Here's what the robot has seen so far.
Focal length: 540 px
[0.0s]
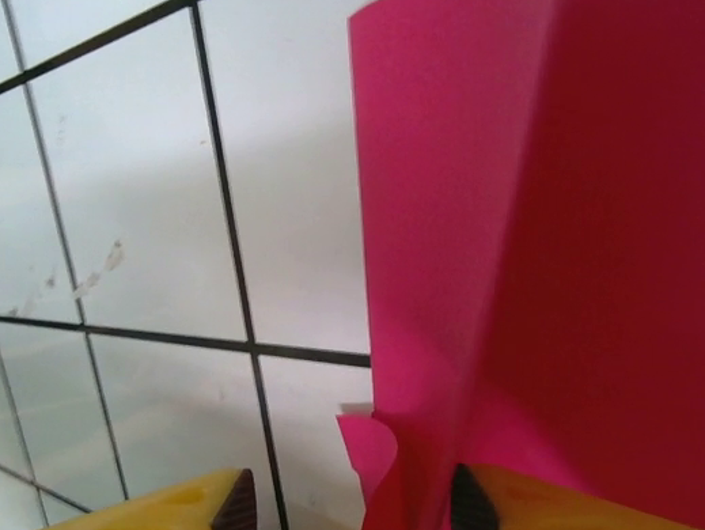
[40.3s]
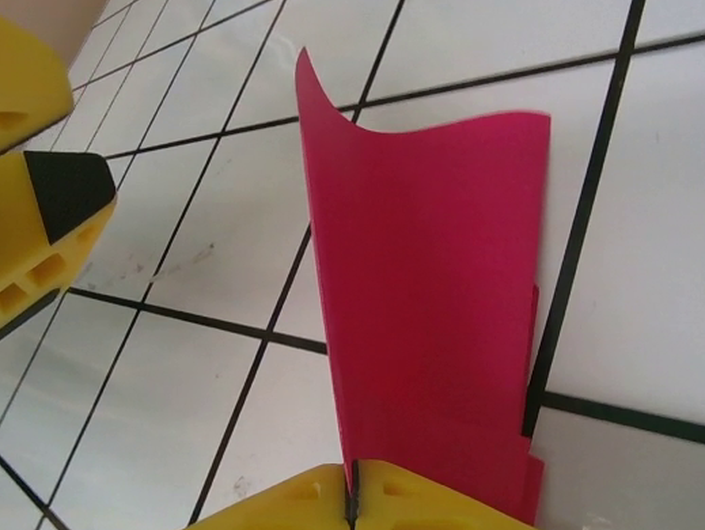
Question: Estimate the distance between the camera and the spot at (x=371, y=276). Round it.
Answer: Close to 6 inches.

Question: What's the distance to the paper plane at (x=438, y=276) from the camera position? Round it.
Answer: It's about 6 inches away.

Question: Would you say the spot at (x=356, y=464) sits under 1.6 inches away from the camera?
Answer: No

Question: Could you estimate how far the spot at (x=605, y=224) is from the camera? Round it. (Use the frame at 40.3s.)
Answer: Looks like 5 inches.

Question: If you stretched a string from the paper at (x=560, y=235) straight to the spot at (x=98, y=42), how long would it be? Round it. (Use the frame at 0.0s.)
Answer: Around 6 inches.

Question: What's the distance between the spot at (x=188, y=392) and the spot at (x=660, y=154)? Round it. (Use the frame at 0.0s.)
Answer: 6 inches

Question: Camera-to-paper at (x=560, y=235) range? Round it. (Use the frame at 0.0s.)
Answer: About 4 inches.

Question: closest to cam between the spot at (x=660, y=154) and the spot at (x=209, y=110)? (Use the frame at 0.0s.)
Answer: It looks like the spot at (x=660, y=154) is nearer.

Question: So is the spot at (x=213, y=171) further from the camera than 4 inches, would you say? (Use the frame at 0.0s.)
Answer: Yes

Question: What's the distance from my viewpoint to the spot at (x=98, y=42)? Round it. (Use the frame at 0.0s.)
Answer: Depth: 7 inches.

